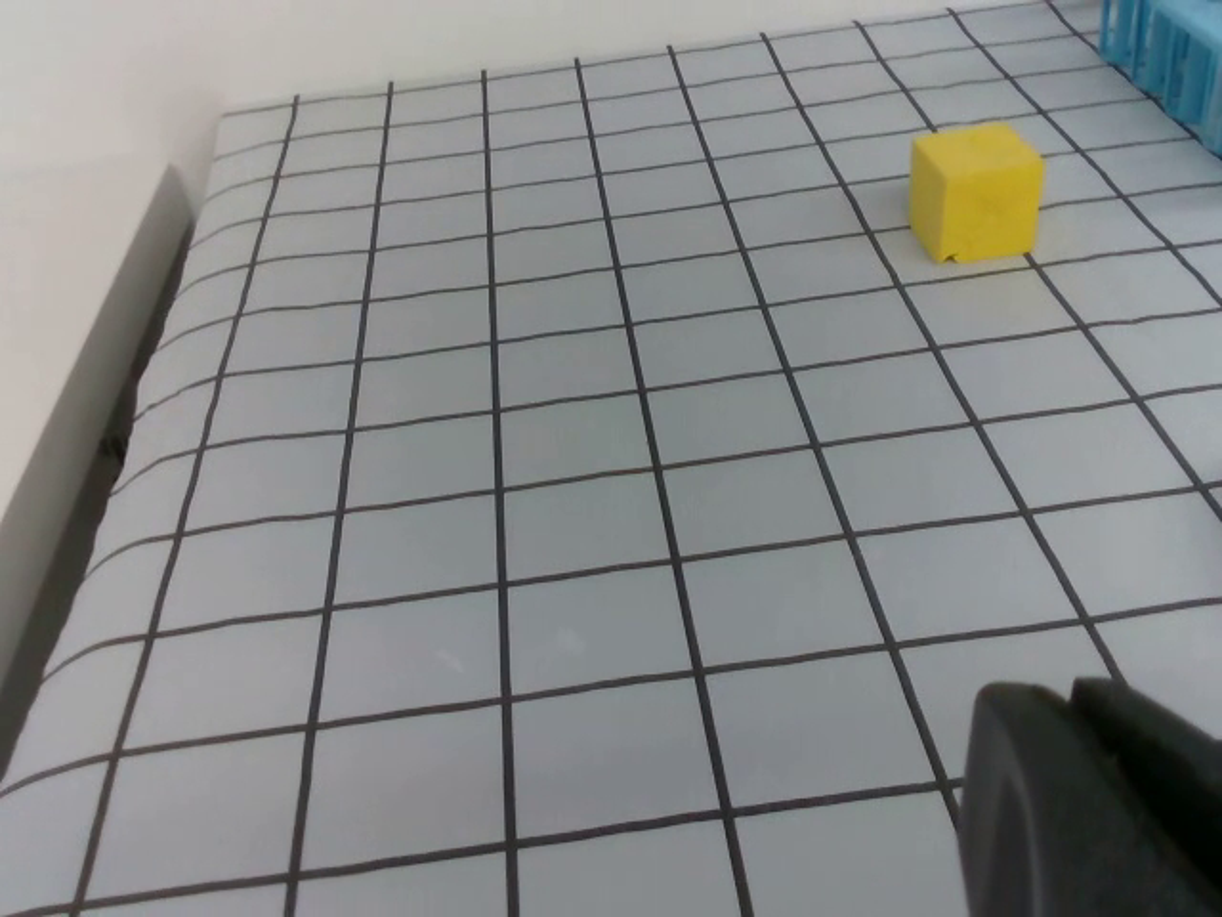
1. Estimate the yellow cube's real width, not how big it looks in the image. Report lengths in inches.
~1.9in.
